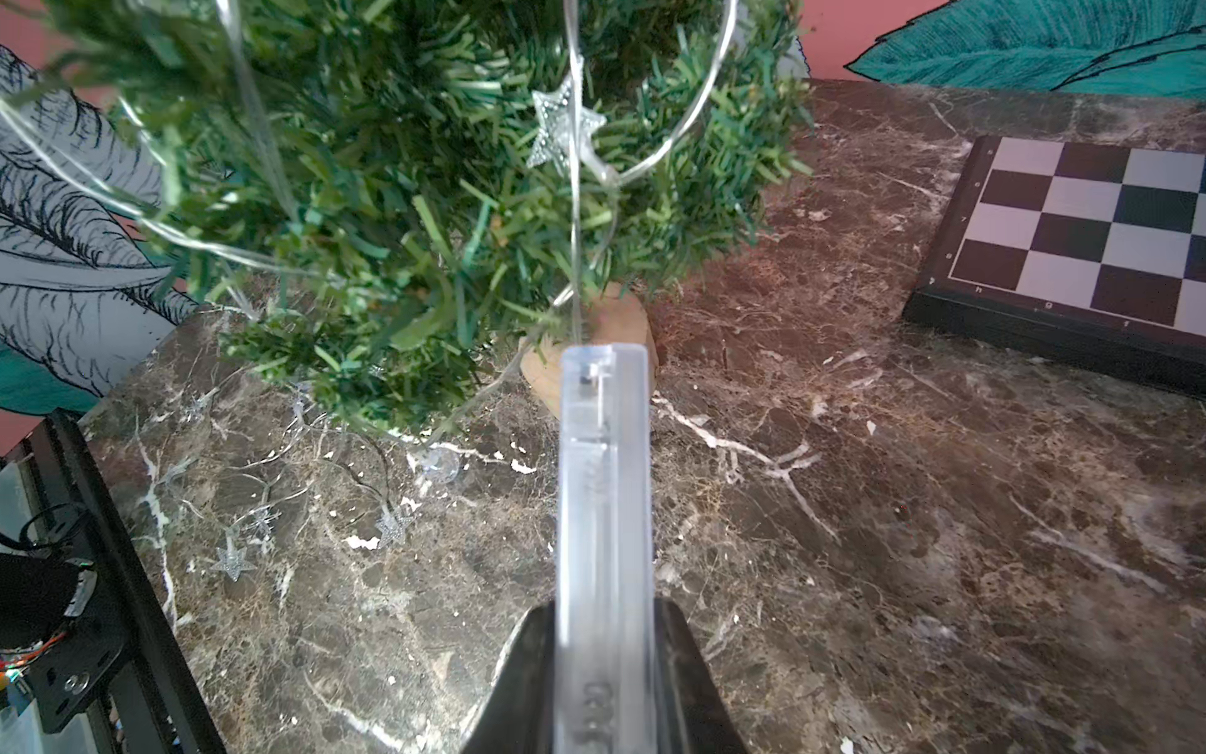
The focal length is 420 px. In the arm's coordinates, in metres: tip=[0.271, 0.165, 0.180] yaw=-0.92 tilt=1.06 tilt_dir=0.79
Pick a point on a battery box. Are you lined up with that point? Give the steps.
Battery box: at (603, 496)
Spot straight below the gripper: (600, 628)
Gap right in the picture ≈ 0.007 m
Gap up in the picture ≈ 0.020 m
Picture right, in the arm's axes = (cos(yaw), sin(yaw)) = (cos(-0.92), sin(-0.92)) = (0.606, -0.796)
Picture up, in the arm's axes = (-sin(yaw), cos(yaw)) = (0.796, 0.606)
Move = gap right × picture right + gap up × picture up = 0.007 × (0.606, -0.796) + 0.020 × (0.796, 0.606) = (0.020, 0.007) m
New position = tip + move = (0.271, 0.165) + (0.020, 0.007) = (0.291, 0.172) m
Distance to move = √(0.020² + 0.007²) = 0.021 m
Lined up (within 0.02 m)? 0.021 ≥ 0.02, so no
